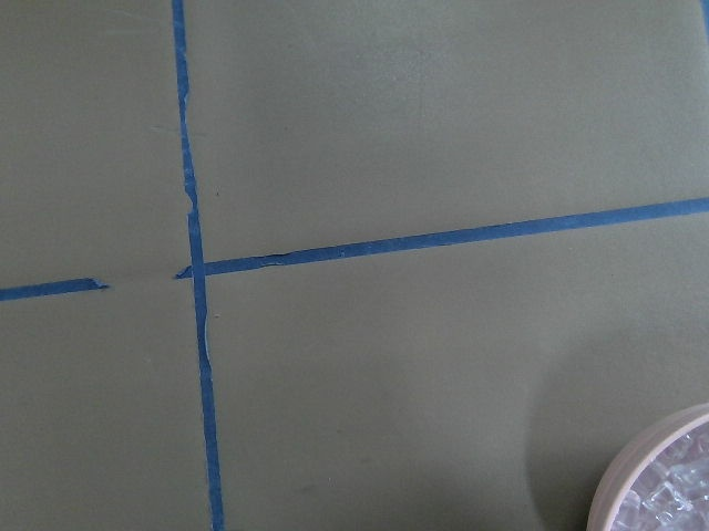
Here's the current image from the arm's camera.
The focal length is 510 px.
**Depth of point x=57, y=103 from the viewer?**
about 42.3 centimetres

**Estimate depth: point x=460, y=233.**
about 38.3 centimetres

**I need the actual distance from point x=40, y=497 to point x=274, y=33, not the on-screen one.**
about 41.0 centimetres

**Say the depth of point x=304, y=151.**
about 39.9 centimetres

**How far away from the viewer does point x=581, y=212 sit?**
about 37.5 centimetres

